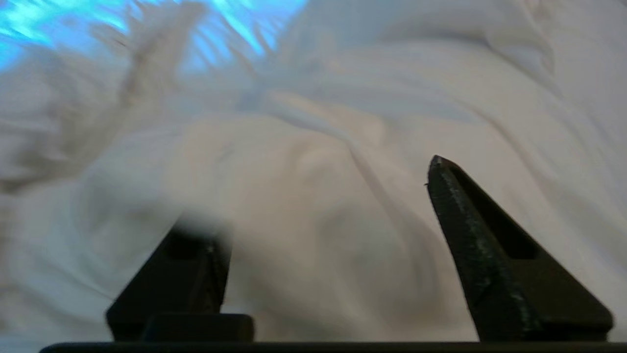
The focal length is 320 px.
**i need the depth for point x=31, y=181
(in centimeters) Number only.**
38.0

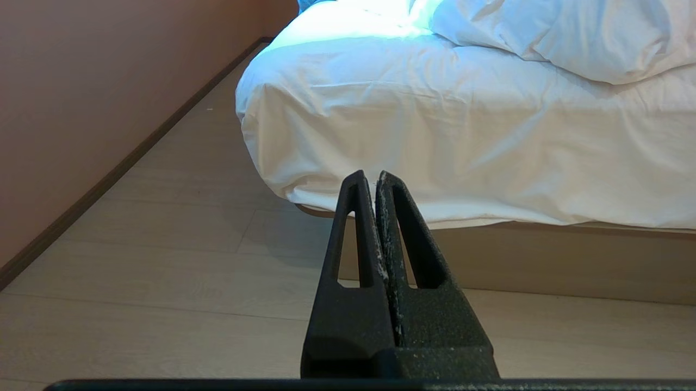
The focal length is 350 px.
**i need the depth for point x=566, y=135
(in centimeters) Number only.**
57.7

